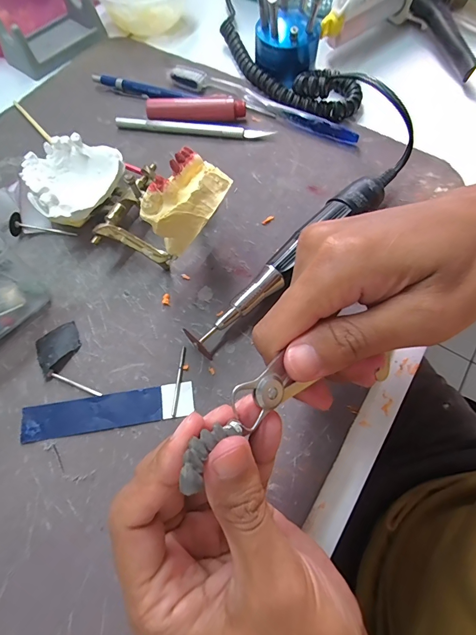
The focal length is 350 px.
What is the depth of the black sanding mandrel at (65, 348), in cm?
22.3
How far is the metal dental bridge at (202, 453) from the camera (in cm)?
11.9
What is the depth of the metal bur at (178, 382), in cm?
21.8
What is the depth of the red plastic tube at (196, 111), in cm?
30.7
